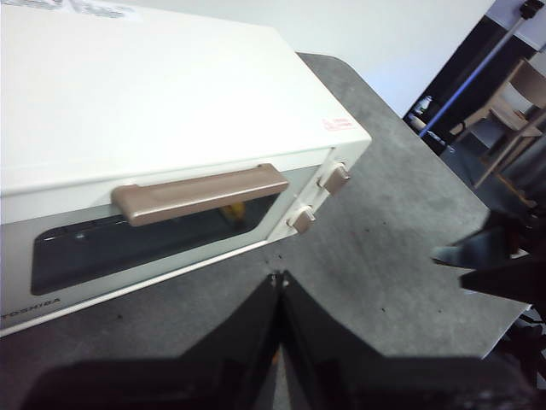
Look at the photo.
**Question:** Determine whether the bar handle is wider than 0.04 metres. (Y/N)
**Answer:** N

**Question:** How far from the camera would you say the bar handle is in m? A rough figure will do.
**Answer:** 0.3

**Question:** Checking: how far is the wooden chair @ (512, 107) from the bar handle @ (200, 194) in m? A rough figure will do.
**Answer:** 3.0

